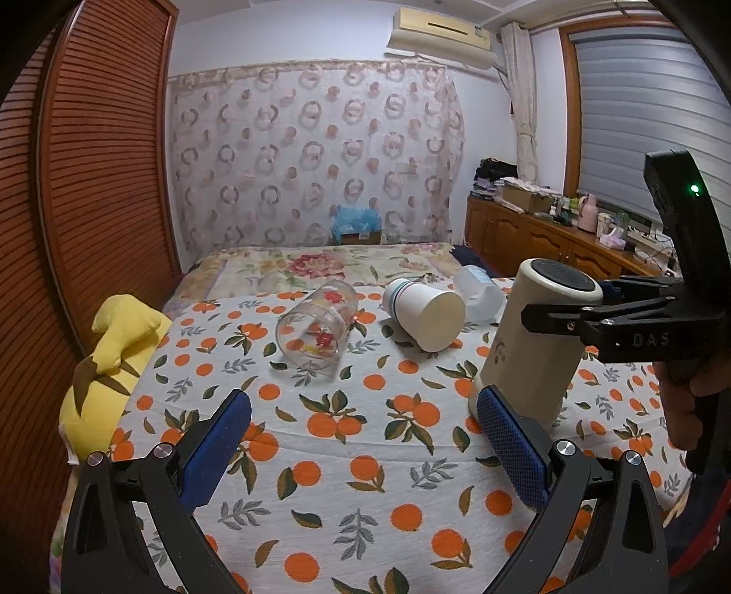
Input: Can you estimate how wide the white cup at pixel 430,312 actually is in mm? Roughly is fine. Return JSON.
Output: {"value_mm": 60}
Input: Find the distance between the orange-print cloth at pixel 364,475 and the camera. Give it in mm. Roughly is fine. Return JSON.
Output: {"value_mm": 178}
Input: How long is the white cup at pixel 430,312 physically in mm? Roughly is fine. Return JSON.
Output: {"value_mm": 98}
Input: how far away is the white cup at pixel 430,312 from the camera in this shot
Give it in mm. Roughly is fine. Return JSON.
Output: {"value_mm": 279}
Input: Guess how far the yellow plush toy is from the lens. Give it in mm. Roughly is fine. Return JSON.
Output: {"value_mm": 410}
